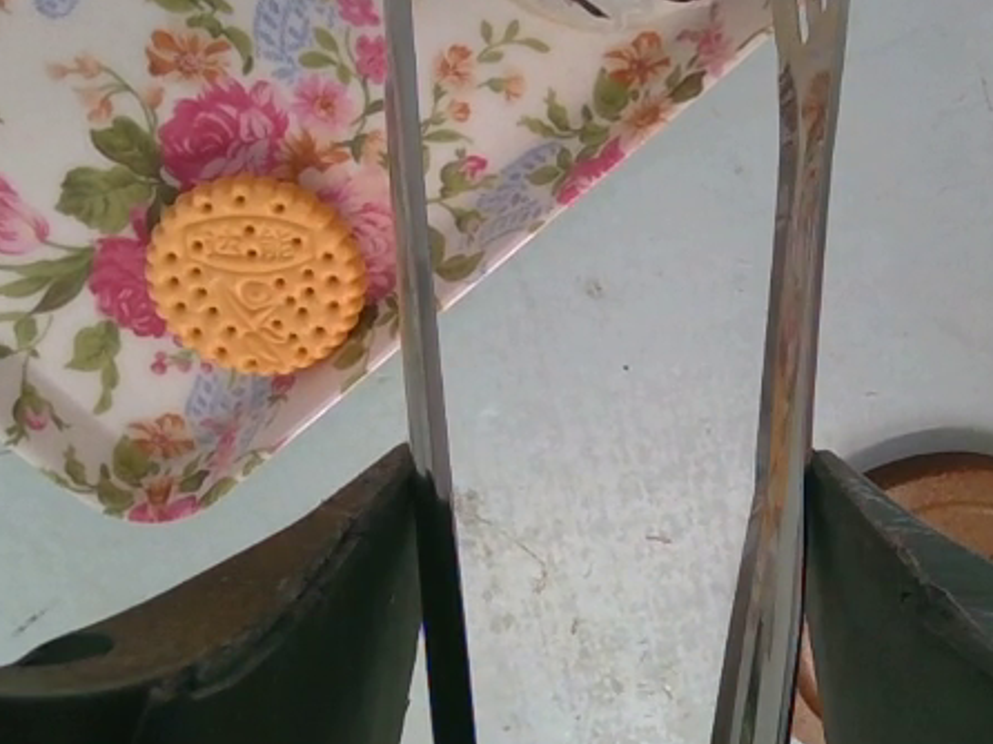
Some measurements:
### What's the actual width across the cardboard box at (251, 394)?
I don't see any cardboard box in this image.

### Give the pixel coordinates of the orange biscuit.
(261, 272)

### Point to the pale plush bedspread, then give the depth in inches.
I can't find the pale plush bedspread in this picture.

